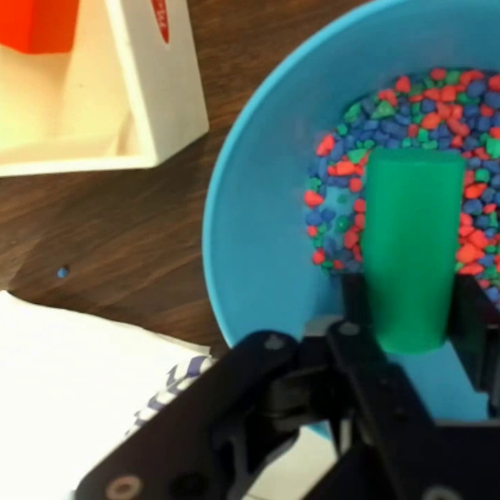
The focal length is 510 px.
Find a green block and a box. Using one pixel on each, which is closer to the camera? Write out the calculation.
Green block: at (412, 243), depth: about 14.9 cm
Box: at (162, 90), depth: about 17.4 cm
Comparison: 14.9 < 17.4
Answer: green block
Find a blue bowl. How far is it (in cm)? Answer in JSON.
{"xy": [254, 229], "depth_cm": 19.5}
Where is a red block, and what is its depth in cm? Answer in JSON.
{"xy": [28, 21], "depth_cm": 18.2}
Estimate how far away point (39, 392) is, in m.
0.282
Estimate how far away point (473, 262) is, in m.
0.220
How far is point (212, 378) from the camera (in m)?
0.106
